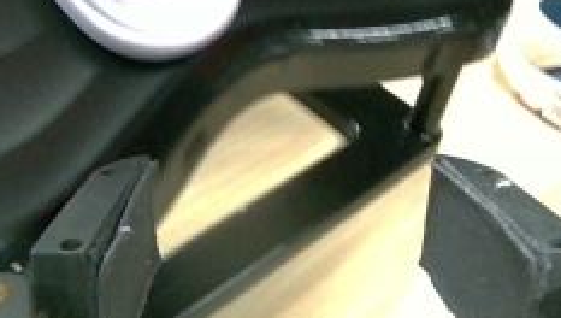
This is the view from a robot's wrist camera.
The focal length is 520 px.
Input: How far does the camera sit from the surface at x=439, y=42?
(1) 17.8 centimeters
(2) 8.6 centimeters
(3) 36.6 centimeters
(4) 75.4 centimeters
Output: 1
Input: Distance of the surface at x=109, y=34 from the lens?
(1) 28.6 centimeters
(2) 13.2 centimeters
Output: 2
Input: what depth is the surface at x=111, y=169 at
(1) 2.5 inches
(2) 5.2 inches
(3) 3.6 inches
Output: 3
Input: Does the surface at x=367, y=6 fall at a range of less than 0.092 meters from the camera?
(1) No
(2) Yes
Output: 1
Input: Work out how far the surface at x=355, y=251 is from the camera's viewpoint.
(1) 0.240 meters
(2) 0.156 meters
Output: 1
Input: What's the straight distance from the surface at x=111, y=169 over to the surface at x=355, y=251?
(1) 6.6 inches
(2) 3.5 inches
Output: 1
